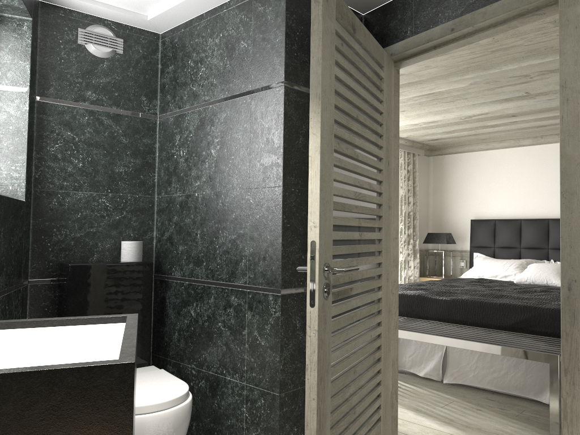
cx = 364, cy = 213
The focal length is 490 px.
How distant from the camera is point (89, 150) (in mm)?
3231

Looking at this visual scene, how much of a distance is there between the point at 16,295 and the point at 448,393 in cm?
328

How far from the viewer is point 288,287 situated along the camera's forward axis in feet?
8.77

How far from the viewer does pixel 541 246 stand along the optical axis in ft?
22.7

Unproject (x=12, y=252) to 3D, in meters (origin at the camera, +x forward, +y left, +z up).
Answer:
(2.60, 1.85, -0.20)

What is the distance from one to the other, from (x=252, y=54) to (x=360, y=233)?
4.15 feet

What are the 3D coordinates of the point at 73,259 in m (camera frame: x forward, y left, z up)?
(3.15, 1.85, -0.29)

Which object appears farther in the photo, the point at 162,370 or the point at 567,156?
the point at 162,370

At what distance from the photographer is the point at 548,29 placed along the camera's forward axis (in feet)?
11.1

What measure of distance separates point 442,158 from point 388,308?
5563mm

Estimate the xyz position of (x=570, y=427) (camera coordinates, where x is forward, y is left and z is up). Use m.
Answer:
(2.06, -0.86, -0.89)

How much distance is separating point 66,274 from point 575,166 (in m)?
2.85

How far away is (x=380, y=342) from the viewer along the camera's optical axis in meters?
2.76

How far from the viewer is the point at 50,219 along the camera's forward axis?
3076 mm

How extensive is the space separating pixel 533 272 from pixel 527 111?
6.42 ft

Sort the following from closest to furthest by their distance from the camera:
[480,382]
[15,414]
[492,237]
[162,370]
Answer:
[15,414] < [162,370] < [480,382] < [492,237]

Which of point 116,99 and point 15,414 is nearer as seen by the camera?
point 15,414

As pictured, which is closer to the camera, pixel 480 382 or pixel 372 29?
pixel 372 29

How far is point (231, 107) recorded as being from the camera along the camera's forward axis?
297 centimetres

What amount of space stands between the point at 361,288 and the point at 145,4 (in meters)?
2.31

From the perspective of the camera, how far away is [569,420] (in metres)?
2.06

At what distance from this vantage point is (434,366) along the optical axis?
15.3ft

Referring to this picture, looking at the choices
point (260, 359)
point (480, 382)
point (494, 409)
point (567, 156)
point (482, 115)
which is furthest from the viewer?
point (482, 115)
